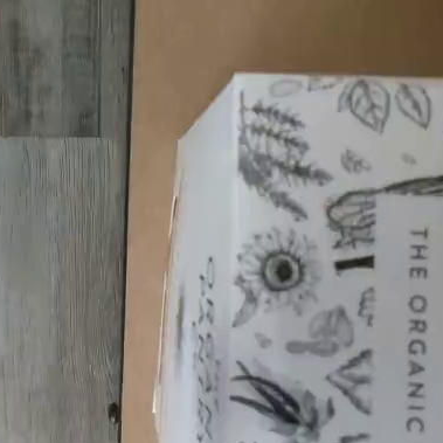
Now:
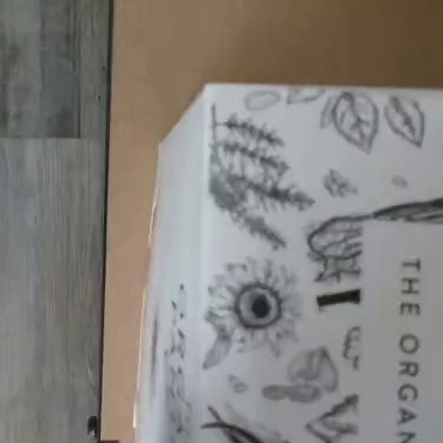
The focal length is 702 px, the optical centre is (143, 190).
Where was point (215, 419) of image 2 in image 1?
[243, 372]
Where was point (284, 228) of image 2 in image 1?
[305, 201]
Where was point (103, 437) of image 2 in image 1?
[123, 423]
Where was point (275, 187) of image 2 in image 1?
[297, 165]
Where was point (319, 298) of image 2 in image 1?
[337, 263]
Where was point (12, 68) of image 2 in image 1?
[35, 70]
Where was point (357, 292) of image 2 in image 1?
[371, 258]
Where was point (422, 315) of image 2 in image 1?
[429, 277]
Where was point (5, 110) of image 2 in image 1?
[28, 110]
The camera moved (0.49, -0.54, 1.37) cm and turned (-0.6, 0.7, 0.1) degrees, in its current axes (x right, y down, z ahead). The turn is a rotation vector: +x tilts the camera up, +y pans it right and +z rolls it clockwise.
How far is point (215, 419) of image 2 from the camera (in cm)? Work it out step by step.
In image 1: (243, 372)
Lens distortion: small
Without the rotation = (243, 372) rotated by (0.6, -0.7, -0.1) degrees = (234, 364)
Shift in y = 364 - 419 = -55 px
Pixels from centre = 364 - 190 = 174 px
Depth = (focal length × move down - pixels from centre × move ahead) / shift = (702 × (-0.54) - 174 × 1.37) / (-55) = (-379.08 - 238.38) / (-55) = -617.46 / (-55) = 11.2 cm
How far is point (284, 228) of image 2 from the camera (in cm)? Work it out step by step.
In image 1: (305, 201)
Lens distortion: small
Without the rotation = (305, 201) rotated by (0.6, -0.7, -0.1) degrees = (296, 193)
Shift in y = 193 - 228 = -35 px
Pixels from centre = 193 - 190 = 3 px
Depth = (focal length × move down - pixels from centre × move ahead) / shift = (702 × (-0.54) - 3 × 1.37) / (-35) = (-379.08 - 4.11) / (-35) = -383.19 / (-35) = 10.9 cm
